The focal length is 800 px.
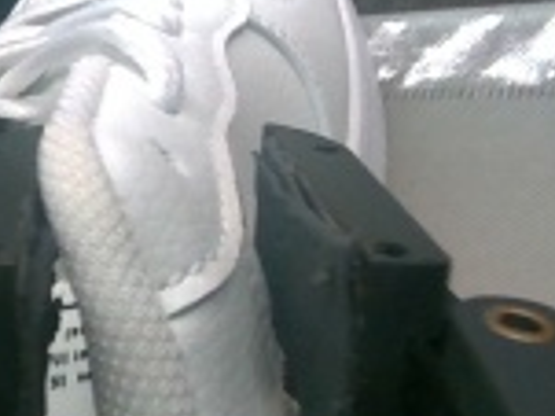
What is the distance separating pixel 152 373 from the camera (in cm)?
7.8

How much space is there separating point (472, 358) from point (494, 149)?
0.139 metres

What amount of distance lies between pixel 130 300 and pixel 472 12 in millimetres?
169

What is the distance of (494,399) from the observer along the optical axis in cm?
6.7

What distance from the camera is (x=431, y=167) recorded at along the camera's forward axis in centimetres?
20.5

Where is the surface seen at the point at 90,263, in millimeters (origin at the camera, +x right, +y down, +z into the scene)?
(-19, 6, 82)

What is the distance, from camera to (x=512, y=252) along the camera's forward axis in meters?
0.188

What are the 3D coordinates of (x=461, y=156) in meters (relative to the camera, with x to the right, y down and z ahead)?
(0.042, -0.013, 0.205)

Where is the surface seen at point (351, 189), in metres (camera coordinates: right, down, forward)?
(0.007, -0.002, 0.089)

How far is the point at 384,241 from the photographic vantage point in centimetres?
7.9

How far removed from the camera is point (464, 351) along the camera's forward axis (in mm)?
73

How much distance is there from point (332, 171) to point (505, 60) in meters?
0.135

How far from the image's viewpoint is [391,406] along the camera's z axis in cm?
8.1

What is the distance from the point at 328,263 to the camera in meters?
0.081

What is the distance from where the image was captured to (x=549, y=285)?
18.2cm

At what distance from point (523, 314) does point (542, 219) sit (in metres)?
0.119
